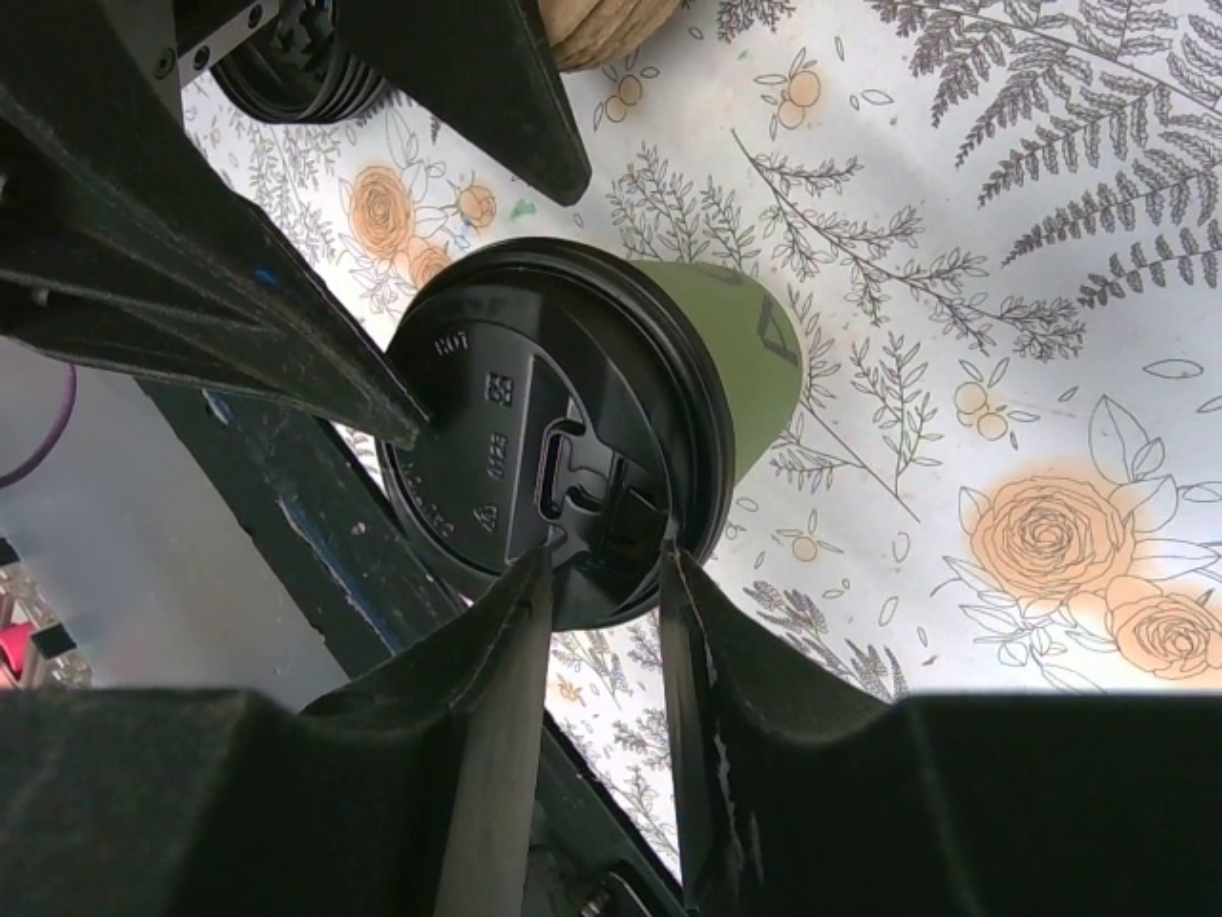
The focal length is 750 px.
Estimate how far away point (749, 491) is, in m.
0.273
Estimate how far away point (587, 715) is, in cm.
35.5
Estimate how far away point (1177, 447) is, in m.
0.200
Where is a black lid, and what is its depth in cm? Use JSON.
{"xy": [579, 434], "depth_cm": 15.1}
